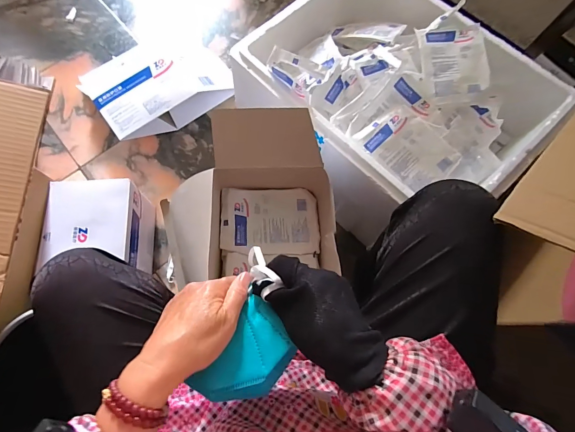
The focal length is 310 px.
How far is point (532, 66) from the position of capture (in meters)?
0.71

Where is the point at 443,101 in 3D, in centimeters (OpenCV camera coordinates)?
(30.6, -22.9, 67.3)

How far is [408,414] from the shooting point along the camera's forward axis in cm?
25.6

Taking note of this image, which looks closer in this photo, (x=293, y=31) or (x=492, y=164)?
(x=492, y=164)

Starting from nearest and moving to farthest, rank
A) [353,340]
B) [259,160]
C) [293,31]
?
[353,340]
[259,160]
[293,31]

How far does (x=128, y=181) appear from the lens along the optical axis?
26.75 inches

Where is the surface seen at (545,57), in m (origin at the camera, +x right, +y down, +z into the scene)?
(0.662, -0.410, 0.904)

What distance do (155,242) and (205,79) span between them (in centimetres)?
49.5

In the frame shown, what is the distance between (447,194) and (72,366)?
0.51m

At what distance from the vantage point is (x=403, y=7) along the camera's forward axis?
2.644ft

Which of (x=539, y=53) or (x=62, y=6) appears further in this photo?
(x=62, y=6)

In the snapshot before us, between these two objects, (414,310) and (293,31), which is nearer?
(414,310)

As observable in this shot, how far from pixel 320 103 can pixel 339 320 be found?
0.55 meters

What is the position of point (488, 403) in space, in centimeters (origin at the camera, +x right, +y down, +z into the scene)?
(14.1, 13.4, 23.7)

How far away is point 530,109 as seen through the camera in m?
0.73

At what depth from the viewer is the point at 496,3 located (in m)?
0.90

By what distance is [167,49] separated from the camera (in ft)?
3.27

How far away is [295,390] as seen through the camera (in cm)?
36.6

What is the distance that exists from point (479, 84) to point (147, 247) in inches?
32.20

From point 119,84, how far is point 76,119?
207 mm

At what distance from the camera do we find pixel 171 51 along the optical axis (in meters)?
0.98

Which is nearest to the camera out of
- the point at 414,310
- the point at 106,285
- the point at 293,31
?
the point at 106,285

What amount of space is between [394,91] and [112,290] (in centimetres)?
60.9
